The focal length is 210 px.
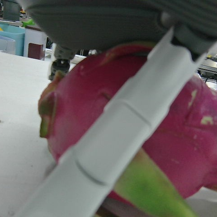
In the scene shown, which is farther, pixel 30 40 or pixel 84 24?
pixel 30 40

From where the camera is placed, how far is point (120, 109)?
6.6 cm

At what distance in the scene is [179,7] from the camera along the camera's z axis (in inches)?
2.39

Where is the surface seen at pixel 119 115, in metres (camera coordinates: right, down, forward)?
(0.003, 0.002, 0.065)

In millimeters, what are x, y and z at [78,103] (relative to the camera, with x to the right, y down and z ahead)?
(-14, -2, 100)

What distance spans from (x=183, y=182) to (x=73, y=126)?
0.197 feet

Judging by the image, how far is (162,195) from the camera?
0.281 feet

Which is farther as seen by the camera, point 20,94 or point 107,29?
point 20,94

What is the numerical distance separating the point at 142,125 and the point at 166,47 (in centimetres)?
2.7

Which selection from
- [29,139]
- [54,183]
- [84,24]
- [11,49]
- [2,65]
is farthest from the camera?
[11,49]

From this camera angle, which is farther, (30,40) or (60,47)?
(30,40)

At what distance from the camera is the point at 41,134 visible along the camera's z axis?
12.7cm

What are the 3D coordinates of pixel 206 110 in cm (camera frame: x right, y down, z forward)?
(4.6, 0.1, 9.7)

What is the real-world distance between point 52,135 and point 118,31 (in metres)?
0.068

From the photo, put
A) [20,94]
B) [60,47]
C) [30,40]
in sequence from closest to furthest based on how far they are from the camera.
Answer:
1. [60,47]
2. [20,94]
3. [30,40]

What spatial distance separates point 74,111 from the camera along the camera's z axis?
102 mm

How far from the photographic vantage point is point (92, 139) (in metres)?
0.065

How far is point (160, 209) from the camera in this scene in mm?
86

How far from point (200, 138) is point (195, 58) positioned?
4.4 cm

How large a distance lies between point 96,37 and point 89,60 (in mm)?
15

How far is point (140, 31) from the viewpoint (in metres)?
0.084

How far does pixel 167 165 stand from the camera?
0.098 meters

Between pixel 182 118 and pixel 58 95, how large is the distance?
65mm
